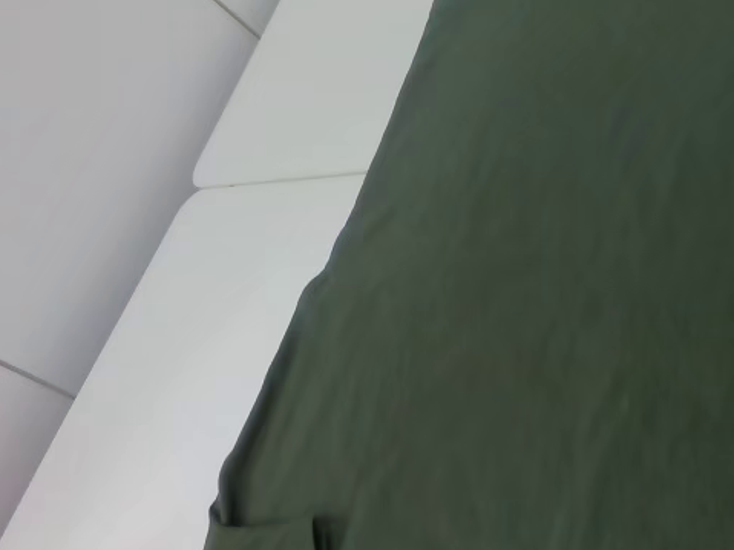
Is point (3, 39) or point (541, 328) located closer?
point (541, 328)

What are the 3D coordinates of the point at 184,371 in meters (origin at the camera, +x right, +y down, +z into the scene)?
(-0.134, 0.071, 0.692)

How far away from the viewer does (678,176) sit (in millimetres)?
442

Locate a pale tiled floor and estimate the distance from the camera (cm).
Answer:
(58,94), 81.9 cm

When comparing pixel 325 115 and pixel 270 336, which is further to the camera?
pixel 325 115

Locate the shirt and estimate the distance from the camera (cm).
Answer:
(612, 294), 43.4 cm

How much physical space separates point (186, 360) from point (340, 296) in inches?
6.51

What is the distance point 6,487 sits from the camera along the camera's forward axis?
817 mm

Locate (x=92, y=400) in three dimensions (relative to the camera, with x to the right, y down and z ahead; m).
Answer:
(-0.223, 0.103, 0.777)

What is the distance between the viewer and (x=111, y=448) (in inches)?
28.11

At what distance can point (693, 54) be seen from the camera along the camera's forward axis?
47.9cm

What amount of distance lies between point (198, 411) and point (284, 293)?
100 millimetres

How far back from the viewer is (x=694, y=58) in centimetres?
47.6

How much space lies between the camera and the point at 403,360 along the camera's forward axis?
517mm

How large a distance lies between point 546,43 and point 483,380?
9.17 inches

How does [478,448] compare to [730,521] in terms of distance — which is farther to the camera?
[478,448]

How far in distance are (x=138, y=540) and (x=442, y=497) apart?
0.262 metres

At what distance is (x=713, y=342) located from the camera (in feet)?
1.254

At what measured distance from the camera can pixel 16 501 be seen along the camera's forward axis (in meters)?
0.818
